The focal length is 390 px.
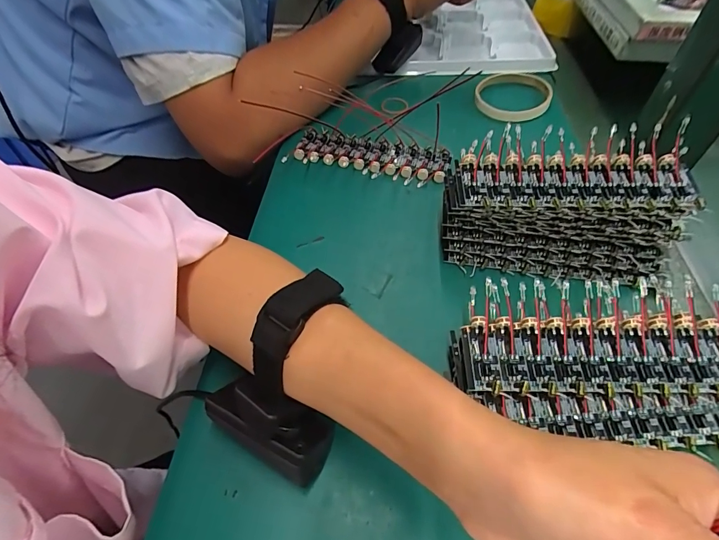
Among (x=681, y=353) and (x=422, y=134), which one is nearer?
(x=681, y=353)

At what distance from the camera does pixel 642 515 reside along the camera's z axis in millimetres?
105

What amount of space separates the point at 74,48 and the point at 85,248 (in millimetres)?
471

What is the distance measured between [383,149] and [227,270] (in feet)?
0.777

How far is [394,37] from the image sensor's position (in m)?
0.445

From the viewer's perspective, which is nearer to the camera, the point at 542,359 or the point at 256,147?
the point at 542,359

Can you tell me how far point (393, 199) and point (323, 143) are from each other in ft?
0.343

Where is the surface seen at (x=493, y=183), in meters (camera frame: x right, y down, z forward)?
(0.093, -0.060, 0.273)

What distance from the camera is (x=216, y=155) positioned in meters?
0.410

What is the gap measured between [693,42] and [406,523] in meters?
0.360

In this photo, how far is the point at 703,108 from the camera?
0.272m

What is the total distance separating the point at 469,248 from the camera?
30.7 centimetres

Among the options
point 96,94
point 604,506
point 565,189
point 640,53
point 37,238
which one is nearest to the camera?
point 604,506

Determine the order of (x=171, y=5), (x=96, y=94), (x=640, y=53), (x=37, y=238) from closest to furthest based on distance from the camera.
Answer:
(x=37, y=238)
(x=171, y=5)
(x=640, y=53)
(x=96, y=94)

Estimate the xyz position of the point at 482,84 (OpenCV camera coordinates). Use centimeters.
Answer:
(14.8, -22.4, 47.1)

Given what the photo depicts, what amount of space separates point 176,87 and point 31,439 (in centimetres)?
30.8

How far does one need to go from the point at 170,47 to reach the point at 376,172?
0.715 feet

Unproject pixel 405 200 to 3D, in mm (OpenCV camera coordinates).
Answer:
(42, -65, 361)

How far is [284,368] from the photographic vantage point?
0.633 feet

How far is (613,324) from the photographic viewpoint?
0.785ft

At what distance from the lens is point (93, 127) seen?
0.545 meters

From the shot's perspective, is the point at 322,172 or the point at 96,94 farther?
the point at 96,94

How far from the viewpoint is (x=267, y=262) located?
235 mm
